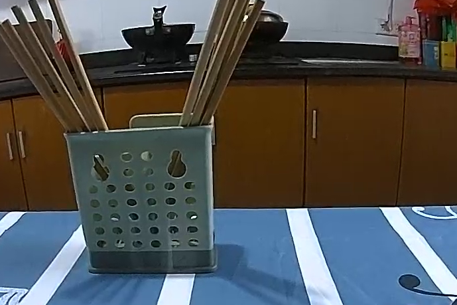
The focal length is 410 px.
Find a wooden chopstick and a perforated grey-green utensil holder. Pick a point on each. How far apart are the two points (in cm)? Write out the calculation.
Wooden chopstick: at (84, 84), depth ≈ 31.1 cm
Perforated grey-green utensil holder: at (143, 179), depth ≈ 35.7 cm
Offset in the image plane ≈ 8.8 cm
Depth offset = 35.7 − 31.1 = 4.6 cm
Total distance = √(offset in the image plane² + depth offset²) = √(8.8² + 4.6²) = 9.9 cm
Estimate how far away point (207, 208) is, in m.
0.371
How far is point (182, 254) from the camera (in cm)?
38.8
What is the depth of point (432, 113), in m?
1.504
